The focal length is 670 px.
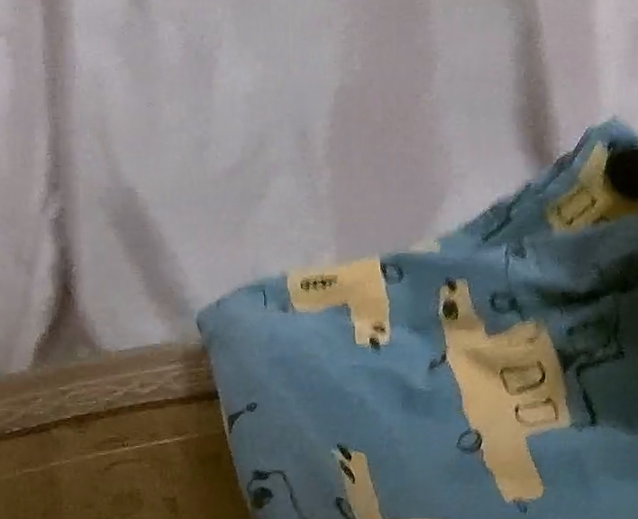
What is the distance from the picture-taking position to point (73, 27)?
0.934 feet

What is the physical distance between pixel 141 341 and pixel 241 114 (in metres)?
0.141

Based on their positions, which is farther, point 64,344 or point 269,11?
point 64,344

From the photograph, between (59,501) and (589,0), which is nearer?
(59,501)

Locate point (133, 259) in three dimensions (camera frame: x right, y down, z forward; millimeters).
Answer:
(-99, -2, 350)

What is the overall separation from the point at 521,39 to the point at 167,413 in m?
0.290

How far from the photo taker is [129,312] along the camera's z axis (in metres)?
0.363

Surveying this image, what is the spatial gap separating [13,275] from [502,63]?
0.992 feet

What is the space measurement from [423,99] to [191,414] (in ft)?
0.703

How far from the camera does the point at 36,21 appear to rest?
0.295m

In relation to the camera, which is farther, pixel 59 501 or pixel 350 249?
pixel 350 249

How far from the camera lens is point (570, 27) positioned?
1.228ft

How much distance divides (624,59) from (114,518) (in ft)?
1.305

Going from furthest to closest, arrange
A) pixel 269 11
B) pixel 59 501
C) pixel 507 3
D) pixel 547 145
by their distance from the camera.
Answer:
pixel 547 145
pixel 507 3
pixel 269 11
pixel 59 501

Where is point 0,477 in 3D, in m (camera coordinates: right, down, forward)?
(-0.150, 0.095, 0.274)

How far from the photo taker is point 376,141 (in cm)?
37.2

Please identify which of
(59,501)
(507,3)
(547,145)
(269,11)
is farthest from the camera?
(547,145)

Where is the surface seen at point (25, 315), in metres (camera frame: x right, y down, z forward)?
(-0.166, 0.026, 0.351)

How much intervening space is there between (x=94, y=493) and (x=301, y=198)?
190 mm

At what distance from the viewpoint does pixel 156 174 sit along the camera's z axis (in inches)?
13.07

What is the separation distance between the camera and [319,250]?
39.0cm

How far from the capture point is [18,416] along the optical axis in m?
0.311

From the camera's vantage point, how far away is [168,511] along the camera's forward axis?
26.3 centimetres
